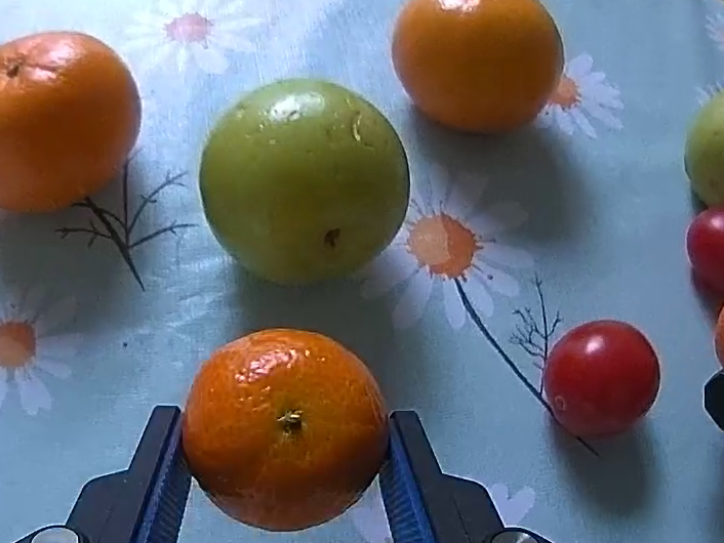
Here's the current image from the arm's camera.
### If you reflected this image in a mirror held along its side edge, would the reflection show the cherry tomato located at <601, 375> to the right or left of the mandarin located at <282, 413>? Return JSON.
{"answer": "left"}

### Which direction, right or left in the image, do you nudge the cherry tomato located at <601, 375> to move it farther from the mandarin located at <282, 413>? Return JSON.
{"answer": "right"}

